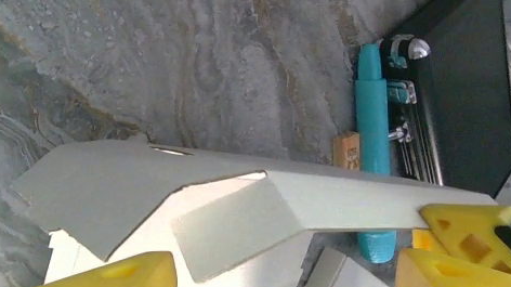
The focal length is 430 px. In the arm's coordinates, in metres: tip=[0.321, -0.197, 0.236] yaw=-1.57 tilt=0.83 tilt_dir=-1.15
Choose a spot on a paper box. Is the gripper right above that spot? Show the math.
Paper box: pixel (219, 199)
Where the gripper would land: (133, 194)
Offset right in the picture ≈ 0.017 m
Offset up in the picture ≈ 0.000 m
Picture right, in the arm's axes = (cos(yaw), sin(yaw)) = (cos(-1.57), sin(-1.57)) = (0.001, -1.000)
Picture up, in the arm's axes = (-sin(yaw), cos(yaw)) = (1.000, 0.001)
Move = offset right × picture right + offset up × picture up = 0.017 × (0.001, -1.000) + 0.000 × (1.000, 0.001) = (0.000, -0.017) m
Goal = tip + move = (0.321, -0.197) + (0.000, -0.017) = (0.321, -0.214) m
Length of the move = √(0.000² + (-0.017)²) = 0.017 m
Lined up (within 0.02 m)? 0.017 < 0.02, so yes
